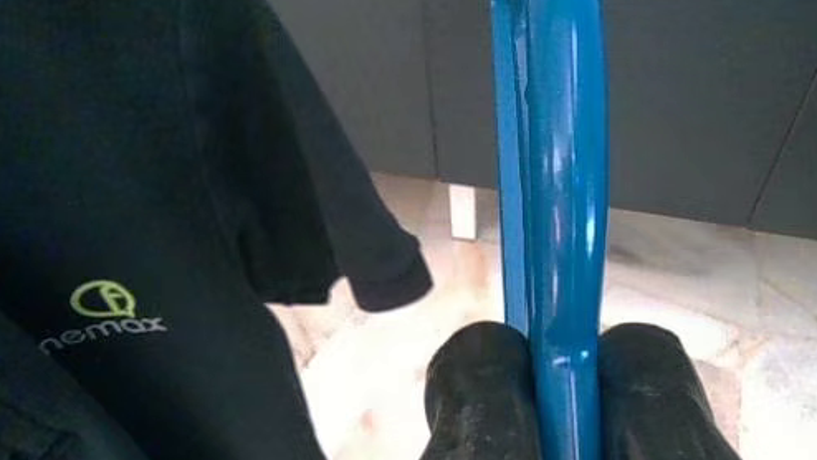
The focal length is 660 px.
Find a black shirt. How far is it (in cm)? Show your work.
Pixel: (124, 311)
Endpoints: (63, 364), (328, 109)
Apparent span = sqrt((328 - 63)^2 + (364 - 109)^2) = 368 px
Real span ≈ 17.9 cm
Depth = focal length * real span / apparent span = 660 * 17.9 / 368 = 32.1 cm
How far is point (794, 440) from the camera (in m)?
0.867
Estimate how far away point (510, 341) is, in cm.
8.9
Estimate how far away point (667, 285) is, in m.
1.000
